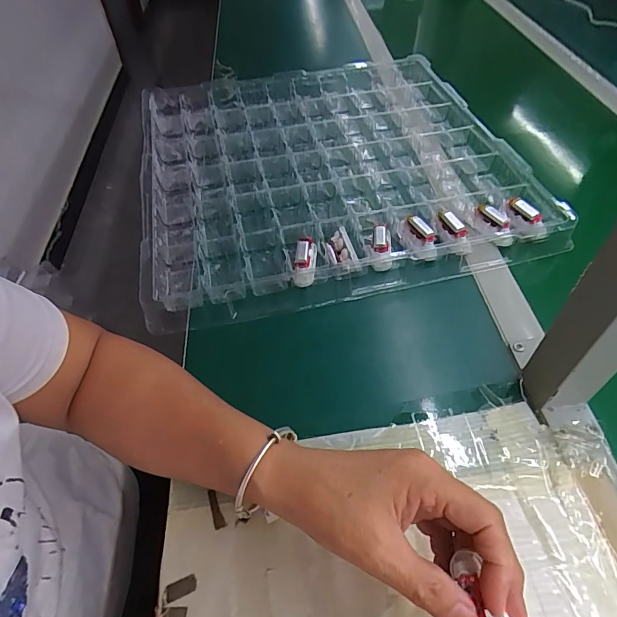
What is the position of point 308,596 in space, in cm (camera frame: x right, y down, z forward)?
(0.1, 18.7, 26.8)

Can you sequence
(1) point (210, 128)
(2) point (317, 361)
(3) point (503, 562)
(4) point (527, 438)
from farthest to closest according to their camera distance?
(1) point (210, 128) > (2) point (317, 361) > (4) point (527, 438) > (3) point (503, 562)

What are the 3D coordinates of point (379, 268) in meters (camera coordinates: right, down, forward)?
(0.078, -0.043, 0.458)

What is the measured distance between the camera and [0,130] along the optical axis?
152.9cm

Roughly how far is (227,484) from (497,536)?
0.16 m

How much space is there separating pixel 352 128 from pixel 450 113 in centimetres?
15.2

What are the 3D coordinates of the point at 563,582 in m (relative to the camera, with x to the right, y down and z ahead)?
(0.168, 0.180, 0.264)

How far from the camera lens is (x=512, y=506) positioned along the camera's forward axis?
0.968 ft

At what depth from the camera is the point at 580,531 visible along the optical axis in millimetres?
281

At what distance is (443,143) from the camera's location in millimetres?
592

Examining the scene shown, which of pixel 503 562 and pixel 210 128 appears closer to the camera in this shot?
pixel 503 562

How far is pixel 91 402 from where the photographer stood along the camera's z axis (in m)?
0.31

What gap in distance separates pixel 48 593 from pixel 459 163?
0.60 m

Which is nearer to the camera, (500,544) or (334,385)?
(500,544)

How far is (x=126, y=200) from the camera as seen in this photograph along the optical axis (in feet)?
6.05

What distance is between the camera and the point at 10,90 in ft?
4.90

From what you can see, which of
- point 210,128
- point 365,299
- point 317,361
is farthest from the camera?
point 210,128

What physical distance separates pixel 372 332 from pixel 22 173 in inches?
65.77

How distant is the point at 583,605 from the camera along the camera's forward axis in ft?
0.83

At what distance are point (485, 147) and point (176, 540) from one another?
0.57 metres

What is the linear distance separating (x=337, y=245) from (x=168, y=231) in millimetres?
205

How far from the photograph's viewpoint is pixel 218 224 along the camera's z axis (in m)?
0.52

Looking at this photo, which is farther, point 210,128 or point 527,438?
point 210,128
